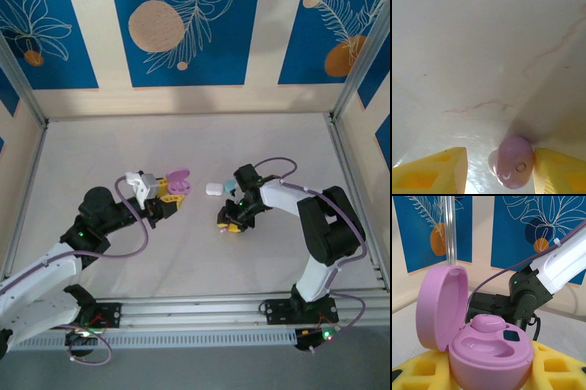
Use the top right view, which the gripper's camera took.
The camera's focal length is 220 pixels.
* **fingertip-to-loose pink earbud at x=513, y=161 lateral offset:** Right by 5 mm.
